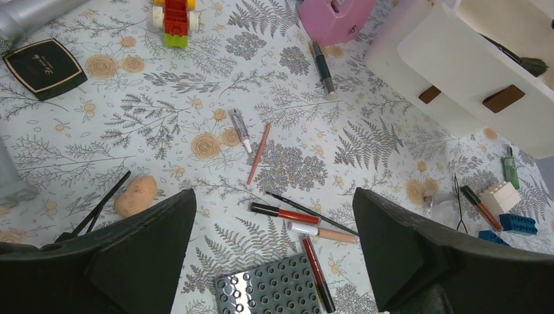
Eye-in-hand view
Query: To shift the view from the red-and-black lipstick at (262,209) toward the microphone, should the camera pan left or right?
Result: left
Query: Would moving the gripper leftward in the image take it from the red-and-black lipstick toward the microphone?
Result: yes
